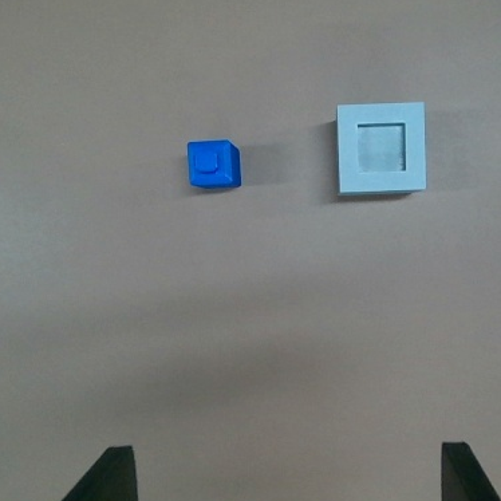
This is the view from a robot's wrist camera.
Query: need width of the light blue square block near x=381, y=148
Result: I'd say 9.1 cm.
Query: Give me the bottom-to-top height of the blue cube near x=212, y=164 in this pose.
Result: It's 7.6 cm tall.
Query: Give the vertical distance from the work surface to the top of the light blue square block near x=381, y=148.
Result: Its top is 7.9 cm up.
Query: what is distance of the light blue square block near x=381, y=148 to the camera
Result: Looks like 54.4 cm.
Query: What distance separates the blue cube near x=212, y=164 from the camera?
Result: It's about 54.1 cm away.
